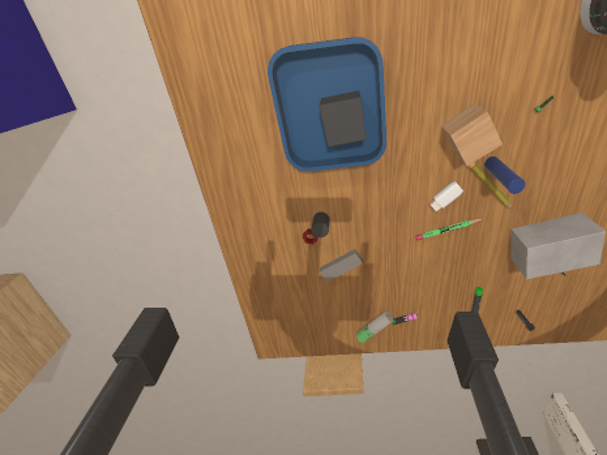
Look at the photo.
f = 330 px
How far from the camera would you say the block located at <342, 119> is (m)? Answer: Somewhere near 0.355 m.
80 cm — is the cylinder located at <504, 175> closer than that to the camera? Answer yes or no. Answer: Yes.
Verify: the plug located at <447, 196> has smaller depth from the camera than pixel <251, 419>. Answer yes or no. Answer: Yes.
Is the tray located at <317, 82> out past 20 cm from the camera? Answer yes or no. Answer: Yes.
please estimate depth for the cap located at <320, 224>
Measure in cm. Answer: Around 43.8 cm.
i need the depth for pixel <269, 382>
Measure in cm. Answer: 218.8 cm.
